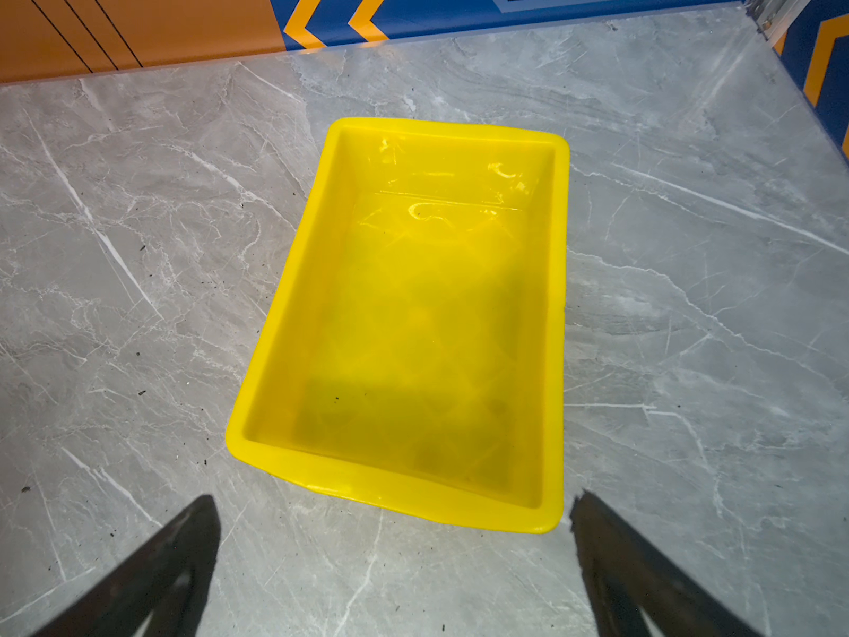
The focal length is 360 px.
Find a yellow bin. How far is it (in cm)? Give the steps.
Pixel: (277, 308)
Edges: (391, 510), (420, 120)
Size in pixels = √((420 - 391)² + (510 - 120)²) = 391 px
True size ≈ 24.6 cm
Distance from the camera = focal length × true size / size in pixels = 360 × 24.6 / 391 = 22.6 cm
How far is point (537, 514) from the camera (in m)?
0.17
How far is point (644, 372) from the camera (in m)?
0.26
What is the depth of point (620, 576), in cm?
7.7
